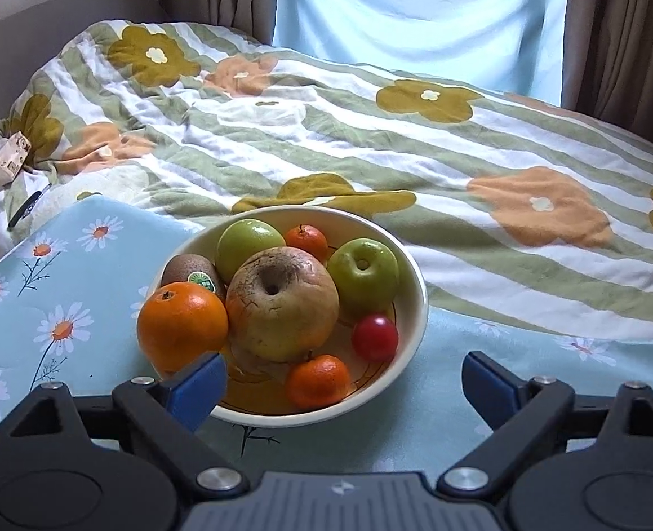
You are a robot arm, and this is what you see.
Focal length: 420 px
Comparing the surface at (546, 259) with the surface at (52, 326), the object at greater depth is the surface at (546, 259).
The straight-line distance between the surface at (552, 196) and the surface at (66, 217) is 30.7 in.
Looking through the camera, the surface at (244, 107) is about 39.7 in away.
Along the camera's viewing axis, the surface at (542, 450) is 2.7 in out.
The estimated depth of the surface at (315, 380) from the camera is 9.0 in.
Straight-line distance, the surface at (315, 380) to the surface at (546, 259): 20.0 in.
